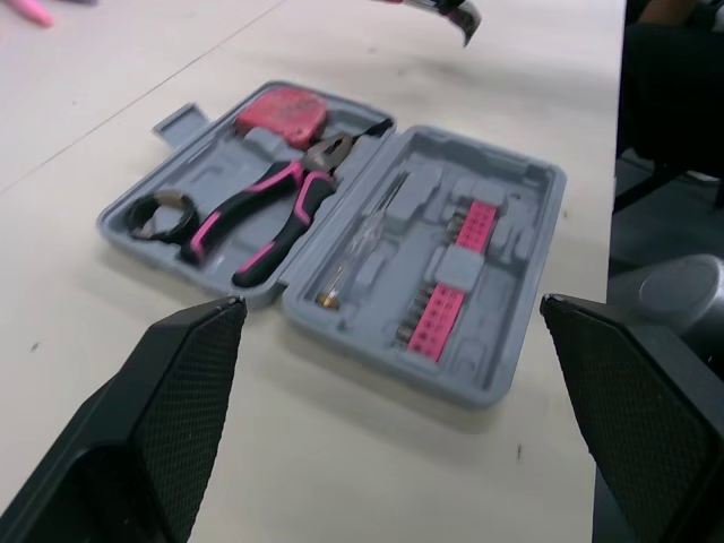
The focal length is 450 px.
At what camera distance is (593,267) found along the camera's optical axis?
10.62 inches

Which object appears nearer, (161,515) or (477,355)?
(161,515)

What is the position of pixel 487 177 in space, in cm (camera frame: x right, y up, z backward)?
(8.7, 6.9, -31.2)

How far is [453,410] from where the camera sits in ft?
0.680

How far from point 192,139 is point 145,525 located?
291mm

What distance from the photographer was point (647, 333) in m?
0.072

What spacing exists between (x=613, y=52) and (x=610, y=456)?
50.8 cm

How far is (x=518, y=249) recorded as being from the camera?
26.3 centimetres

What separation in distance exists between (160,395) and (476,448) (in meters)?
0.168

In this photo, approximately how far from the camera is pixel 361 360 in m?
0.218

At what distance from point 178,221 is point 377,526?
196 mm

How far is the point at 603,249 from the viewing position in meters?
0.279

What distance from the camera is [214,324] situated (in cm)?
8.2

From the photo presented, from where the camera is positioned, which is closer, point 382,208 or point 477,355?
point 477,355

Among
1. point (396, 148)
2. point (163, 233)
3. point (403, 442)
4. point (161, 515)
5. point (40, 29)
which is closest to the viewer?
point (161, 515)

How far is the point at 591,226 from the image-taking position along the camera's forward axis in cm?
29.3

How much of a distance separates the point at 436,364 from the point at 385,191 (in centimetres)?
12.7

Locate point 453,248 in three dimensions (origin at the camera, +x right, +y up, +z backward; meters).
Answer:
(0.052, 0.015, -0.257)

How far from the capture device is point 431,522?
0.587 feet

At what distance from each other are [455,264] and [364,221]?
0.202 feet

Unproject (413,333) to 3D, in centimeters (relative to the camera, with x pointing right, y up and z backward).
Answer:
(2.6, -2.9, -22.5)

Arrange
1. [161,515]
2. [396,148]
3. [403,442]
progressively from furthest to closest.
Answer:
[396,148]
[403,442]
[161,515]

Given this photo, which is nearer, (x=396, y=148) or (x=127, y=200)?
(x=127, y=200)
